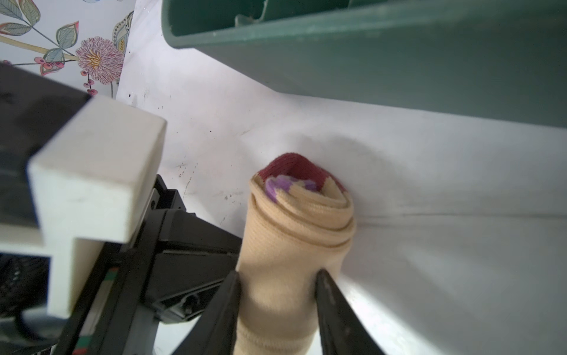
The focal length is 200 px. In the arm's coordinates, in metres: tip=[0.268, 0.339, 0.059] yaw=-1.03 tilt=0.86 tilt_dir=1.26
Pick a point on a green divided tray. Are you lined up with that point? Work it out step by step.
Green divided tray: at (463, 57)
Spot straight below the gripper: (274, 281)
Offset right in the picture ≈ 0.070 m
Offset up in the picture ≈ 0.066 m
Picture right, in the arm's axes = (cos(yaw), sin(yaw)) = (cos(-1.03), sin(-1.03)) = (0.515, -0.857)
Picture up, in the arm's axes = (-sin(yaw), cos(yaw)) = (0.857, 0.515)
Move = offset right × picture right + offset up × picture up = 0.070 × (0.515, -0.857) + 0.066 × (0.857, 0.515) = (0.093, -0.026) m
Goal = tip + move = (0.268, 0.339) + (0.093, -0.026) = (0.361, 0.313) m
Length of the move = √(0.093² + (-0.026)²) = 0.097 m
Lined up (within 0.02 m)? 0.097 ≥ 0.02, so no
